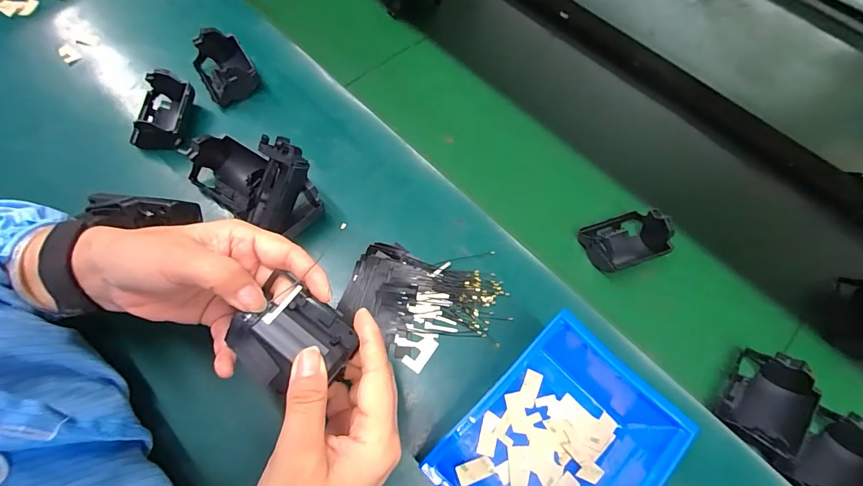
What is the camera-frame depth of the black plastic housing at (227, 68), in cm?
41.2
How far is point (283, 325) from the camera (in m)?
0.215
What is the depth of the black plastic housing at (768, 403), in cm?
30.8
